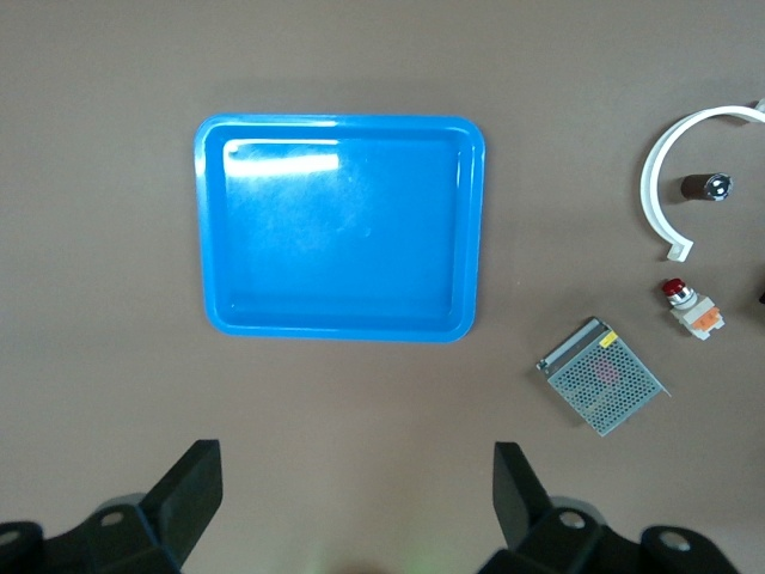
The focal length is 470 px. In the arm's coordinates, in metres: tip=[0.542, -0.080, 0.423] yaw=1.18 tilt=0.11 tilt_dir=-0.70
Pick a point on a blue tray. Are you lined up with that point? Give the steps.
Blue tray: at (341, 220)
Going straight down, the gripper lands at: (389, 276)
Gap right in the image ≈ -0.058 m
Gap up in the image ≈ 0.072 m
Image right, in the arm's axes = (cos(yaw), sin(yaw)) = (cos(1.18), sin(1.18)) = (0.381, 0.925)
Image up, in the arm's axes = (-sin(yaw), cos(yaw)) = (-0.925, 0.381)
Move = gap right × image right + gap up × image up = -0.058 × (0.381, 0.925) + 0.072 × (-0.925, 0.381) = (-0.089, -0.026) m
Goal = tip + move = (0.542, -0.080) + (-0.089, -0.026) = (0.453, -0.106) m
Length of the move = √((-0.089)² + (-0.026)²) = 0.093 m
Lined up (within 0.02 m)? 0.093 ≥ 0.02, so no
